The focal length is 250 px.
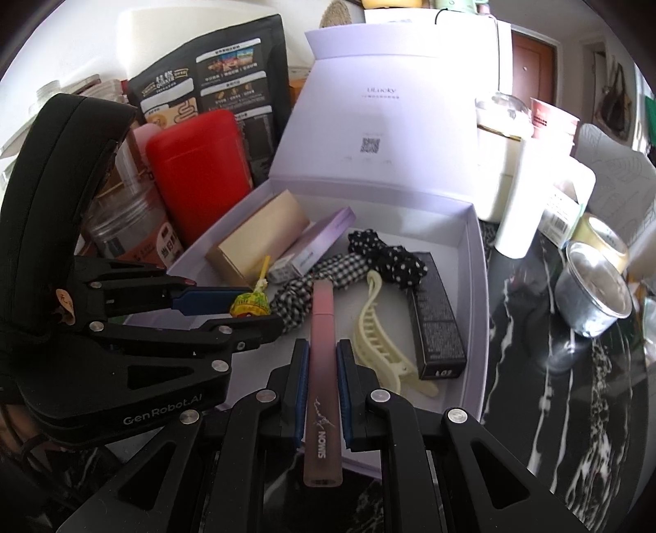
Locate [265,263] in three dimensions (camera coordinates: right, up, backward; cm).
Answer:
(-4.7, 1.4, -20.4)

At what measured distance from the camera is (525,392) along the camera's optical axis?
0.128m

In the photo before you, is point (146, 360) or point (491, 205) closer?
point (146, 360)

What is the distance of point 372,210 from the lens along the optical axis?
9.73 inches

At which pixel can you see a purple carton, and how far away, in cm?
(324, 242), 20.5 cm

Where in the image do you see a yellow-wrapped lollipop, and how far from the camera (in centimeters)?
(247, 305), 14.5 centimeters

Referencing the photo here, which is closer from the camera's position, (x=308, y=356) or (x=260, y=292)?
(x=308, y=356)

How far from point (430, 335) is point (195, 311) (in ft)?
0.464

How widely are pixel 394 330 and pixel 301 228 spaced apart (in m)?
0.134

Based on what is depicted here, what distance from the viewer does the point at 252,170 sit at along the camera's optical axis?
295 mm

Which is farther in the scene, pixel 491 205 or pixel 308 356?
pixel 491 205

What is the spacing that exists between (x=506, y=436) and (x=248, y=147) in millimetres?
384

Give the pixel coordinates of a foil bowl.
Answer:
(594, 295)

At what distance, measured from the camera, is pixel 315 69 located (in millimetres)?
269

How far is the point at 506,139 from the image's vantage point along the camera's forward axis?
0.182 meters

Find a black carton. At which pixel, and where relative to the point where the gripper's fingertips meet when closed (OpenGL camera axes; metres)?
(438, 320), offset (0.071, 0.011, -0.015)

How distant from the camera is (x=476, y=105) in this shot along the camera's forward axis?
193 mm

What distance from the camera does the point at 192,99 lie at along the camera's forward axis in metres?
0.228

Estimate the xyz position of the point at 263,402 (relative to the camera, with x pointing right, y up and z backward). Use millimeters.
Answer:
(-18, -38, -71)

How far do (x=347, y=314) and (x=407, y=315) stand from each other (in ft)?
0.153

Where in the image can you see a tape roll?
[607, 242]

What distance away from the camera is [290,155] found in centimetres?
26.0

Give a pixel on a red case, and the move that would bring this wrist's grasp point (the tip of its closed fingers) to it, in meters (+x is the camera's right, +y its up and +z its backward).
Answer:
[197,172], offset (-0.115, 0.134, -0.066)
